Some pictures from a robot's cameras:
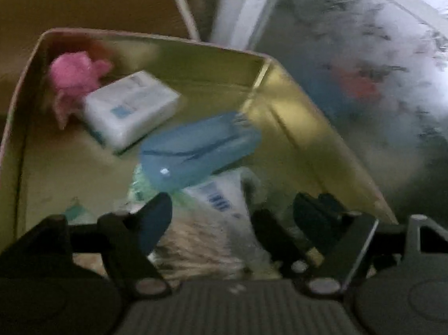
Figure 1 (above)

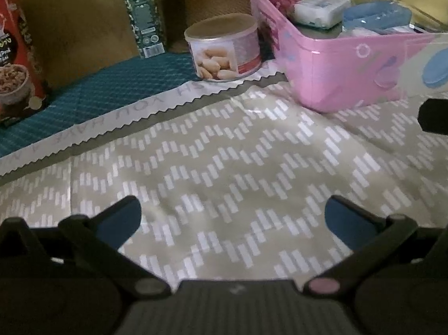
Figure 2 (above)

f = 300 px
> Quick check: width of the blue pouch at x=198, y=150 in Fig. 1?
0.053 m.
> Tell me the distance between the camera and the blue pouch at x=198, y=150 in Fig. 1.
0.257 m.
